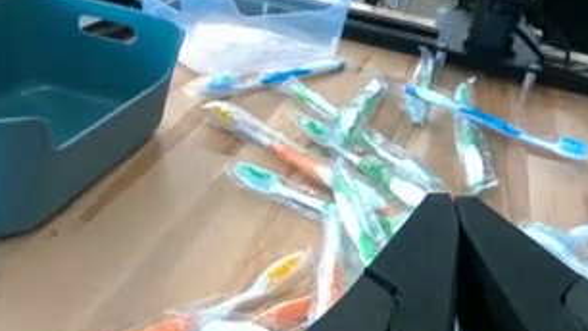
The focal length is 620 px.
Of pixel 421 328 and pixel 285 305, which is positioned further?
pixel 285 305

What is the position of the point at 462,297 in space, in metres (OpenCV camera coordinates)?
(0.023, 0.018, 0.085)

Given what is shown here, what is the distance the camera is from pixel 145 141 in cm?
47.0

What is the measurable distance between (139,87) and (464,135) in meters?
0.273

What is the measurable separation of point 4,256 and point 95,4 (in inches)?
8.57

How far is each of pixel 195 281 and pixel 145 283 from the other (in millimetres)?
25

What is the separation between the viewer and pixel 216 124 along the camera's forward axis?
516 millimetres

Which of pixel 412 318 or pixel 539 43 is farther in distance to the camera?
pixel 539 43

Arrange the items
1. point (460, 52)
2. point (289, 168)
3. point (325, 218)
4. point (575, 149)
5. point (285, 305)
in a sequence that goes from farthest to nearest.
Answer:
1. point (460, 52)
2. point (575, 149)
3. point (289, 168)
4. point (325, 218)
5. point (285, 305)

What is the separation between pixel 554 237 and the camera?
0.363m

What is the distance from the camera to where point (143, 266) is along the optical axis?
0.360 m

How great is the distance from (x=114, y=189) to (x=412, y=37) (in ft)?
1.460

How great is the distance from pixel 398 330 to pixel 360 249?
283 millimetres

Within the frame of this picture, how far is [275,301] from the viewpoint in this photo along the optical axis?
0.332 m

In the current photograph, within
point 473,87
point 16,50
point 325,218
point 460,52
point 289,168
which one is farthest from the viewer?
point 460,52

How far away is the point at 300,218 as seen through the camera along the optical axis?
41.3 cm

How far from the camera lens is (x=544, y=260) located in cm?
7.5

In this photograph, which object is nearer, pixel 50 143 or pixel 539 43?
pixel 50 143

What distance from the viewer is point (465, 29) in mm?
743

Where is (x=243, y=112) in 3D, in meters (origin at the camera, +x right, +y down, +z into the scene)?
(-0.040, -0.044, 0.524)

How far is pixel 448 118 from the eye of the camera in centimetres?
58.1

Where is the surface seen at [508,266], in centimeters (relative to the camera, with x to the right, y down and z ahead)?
(2.7, 1.3, 7.5)

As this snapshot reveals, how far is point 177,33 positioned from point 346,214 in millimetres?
202
